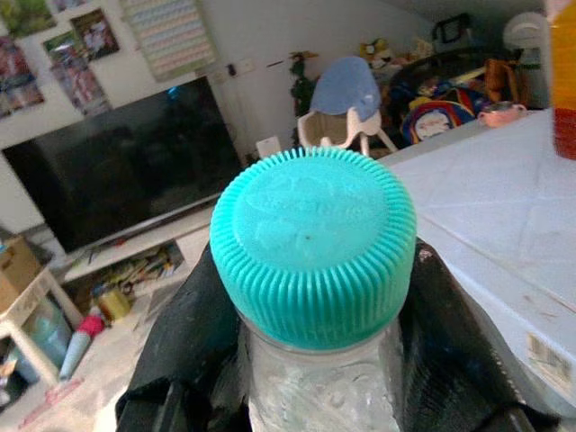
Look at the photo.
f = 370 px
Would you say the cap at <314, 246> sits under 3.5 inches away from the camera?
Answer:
yes
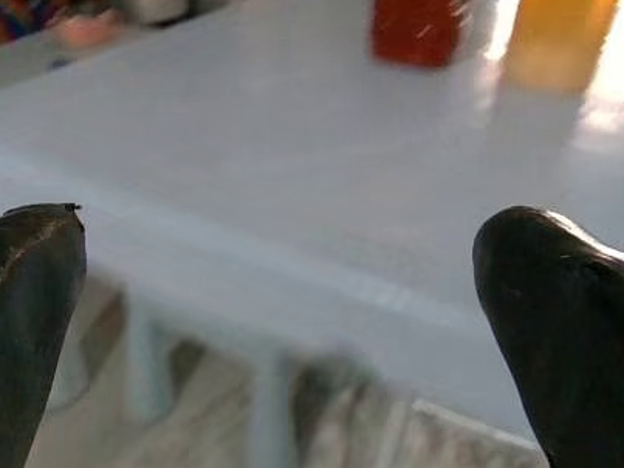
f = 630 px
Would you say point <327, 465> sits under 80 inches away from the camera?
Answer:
yes
